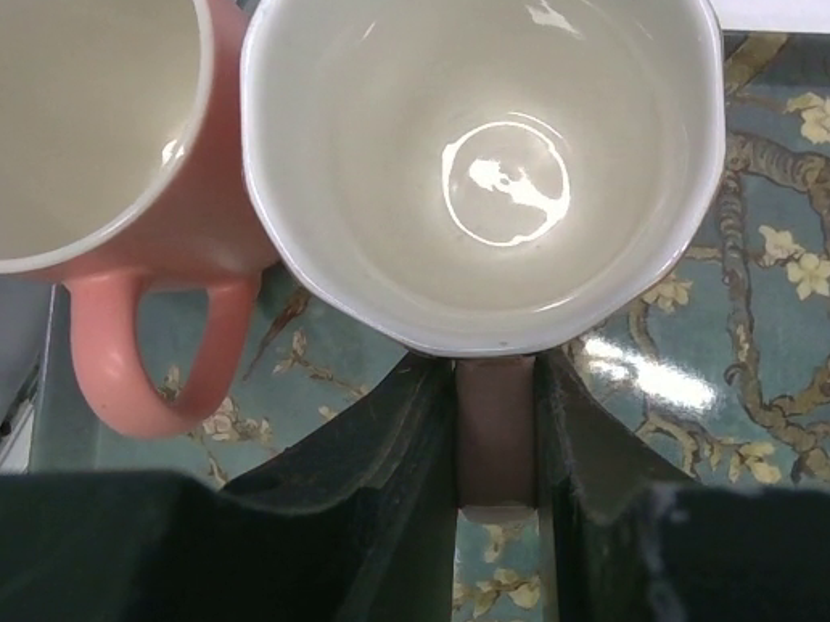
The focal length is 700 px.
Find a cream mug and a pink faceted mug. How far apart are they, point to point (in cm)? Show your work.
Cream mug: pixel (484, 103), depth: about 13.9 cm
Pink faceted mug: pixel (36, 24), depth: about 15.8 cm
Difference in the image plane: about 10.7 cm
Depth difference = 15.8 - 13.9 = 1.9 cm
Distance = sqrt(difference in the image plane^2 + depth difference^2) = sqrt(10.7^2 + 1.9^2) = 10.9 cm
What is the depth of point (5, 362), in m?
0.25
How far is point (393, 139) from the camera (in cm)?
13.5
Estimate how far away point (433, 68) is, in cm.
13.5
